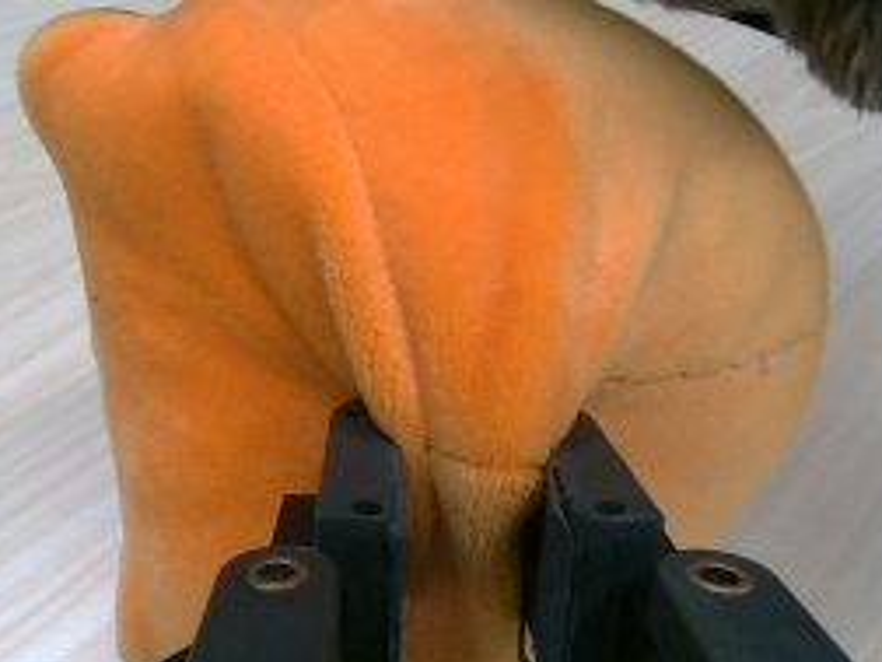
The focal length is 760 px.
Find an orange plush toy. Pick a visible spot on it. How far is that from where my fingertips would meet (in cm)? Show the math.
Where the fingertips would meet: pixel (457, 471), depth ~ 11.4 cm
Orange plush toy: pixel (439, 208), depth ~ 8.9 cm
Forward = object depth - fingertip depth = 8.9 - 11.4 = -2.5 cm
Right of the fingertips ~ -0.4 cm
Down from the fingertips ~ -3.2 cm
Straight-line distance = sqrt(forward**2 + right**2 + down**2) = sqrt((-2.5)**2 + (-0.4)**2 + (-3.2)**2) = 4.1 cm
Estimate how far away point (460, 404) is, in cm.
8.9
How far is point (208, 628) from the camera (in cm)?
6.4
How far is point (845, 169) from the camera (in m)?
0.31
